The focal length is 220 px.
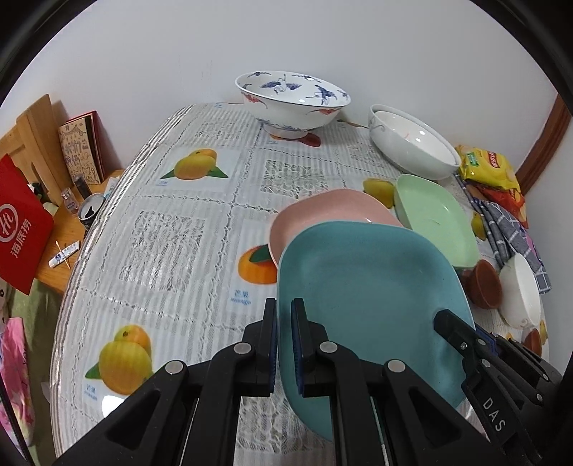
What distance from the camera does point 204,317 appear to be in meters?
0.166

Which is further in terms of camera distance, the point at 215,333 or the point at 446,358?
the point at 215,333

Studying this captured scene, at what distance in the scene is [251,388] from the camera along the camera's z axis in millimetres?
64

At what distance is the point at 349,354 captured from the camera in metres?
0.073

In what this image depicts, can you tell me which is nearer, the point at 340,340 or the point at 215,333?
the point at 340,340

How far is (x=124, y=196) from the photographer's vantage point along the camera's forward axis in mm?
216

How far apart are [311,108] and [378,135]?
5.25 inches

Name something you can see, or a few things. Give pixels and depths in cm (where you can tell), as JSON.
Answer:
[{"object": "pink plate", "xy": [322, 212], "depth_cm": 22.0}, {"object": "blue-and-white patterned bowl", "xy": [292, 100]}, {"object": "table", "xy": [172, 229], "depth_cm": 20.2}, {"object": "red bag", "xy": [22, 229]}]

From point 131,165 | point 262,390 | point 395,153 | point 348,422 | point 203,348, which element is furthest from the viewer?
point 395,153

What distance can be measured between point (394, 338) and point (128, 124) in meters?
0.656

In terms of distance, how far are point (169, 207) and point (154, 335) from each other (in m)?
0.136

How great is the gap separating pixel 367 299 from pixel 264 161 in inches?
8.57

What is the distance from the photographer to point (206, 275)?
0.185 meters

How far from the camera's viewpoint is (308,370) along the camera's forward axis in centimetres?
7.1

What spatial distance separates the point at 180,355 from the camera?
0.480 feet

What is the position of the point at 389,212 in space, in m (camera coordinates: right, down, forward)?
(0.114, -0.040, 0.216)

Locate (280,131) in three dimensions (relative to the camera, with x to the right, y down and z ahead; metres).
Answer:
(-0.003, -0.181, 0.304)

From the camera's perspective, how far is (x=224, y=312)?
17.1 cm
